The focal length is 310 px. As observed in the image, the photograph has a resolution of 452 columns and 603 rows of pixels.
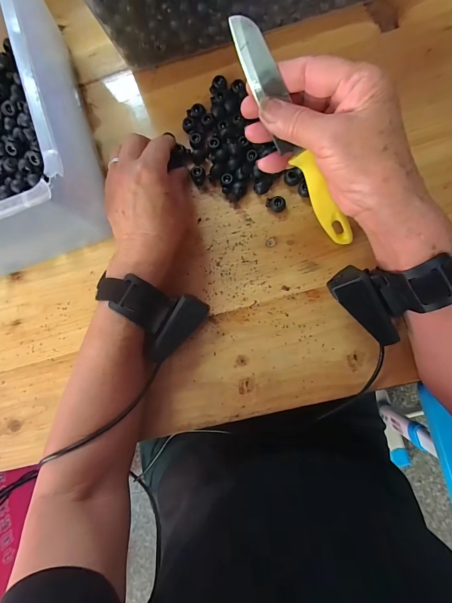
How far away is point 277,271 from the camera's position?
0.31 meters

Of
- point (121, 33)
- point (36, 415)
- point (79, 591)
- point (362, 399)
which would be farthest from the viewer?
point (362, 399)

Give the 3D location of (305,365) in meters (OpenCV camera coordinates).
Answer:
(0.077, 0.062, 0.300)

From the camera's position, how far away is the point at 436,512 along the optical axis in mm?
909

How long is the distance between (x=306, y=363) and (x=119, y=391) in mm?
174

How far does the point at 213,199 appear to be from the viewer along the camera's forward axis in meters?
0.33

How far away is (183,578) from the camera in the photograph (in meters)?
0.24

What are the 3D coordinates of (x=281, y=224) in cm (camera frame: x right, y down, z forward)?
(5.6, -7.8, 31.3)

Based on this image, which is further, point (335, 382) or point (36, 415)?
point (36, 415)

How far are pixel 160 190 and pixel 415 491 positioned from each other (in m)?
1.15

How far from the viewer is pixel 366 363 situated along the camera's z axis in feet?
0.95

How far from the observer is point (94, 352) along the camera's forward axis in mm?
260

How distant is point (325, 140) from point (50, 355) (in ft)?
1.07

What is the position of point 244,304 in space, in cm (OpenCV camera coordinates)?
(1.9, 0.3, 31.1)

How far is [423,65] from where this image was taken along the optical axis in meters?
0.31

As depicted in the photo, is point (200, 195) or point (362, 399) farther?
point (362, 399)

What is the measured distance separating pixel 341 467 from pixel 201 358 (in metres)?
0.20

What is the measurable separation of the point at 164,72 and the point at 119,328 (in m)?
0.29

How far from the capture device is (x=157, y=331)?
0.921ft

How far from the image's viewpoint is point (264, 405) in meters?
0.30

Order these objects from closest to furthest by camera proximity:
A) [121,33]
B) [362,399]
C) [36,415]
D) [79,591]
[79,591], [121,33], [36,415], [362,399]
